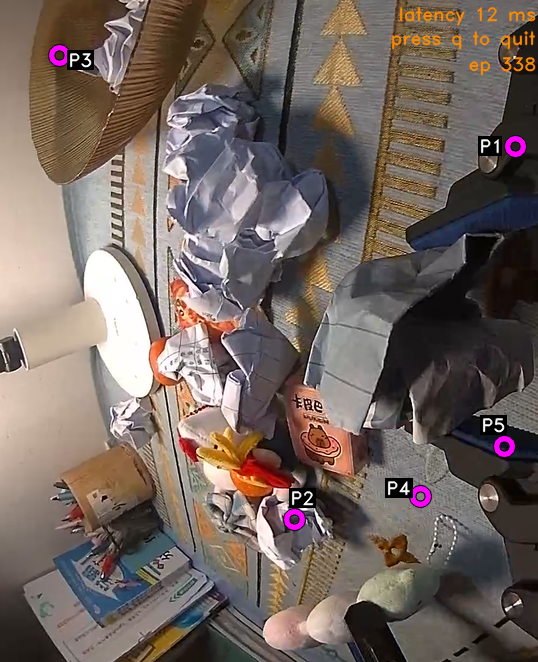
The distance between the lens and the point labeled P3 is 27 cm.
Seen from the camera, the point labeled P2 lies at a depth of 23 cm.
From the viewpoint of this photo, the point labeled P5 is 7 cm away.
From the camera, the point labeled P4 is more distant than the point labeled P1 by 14 cm.
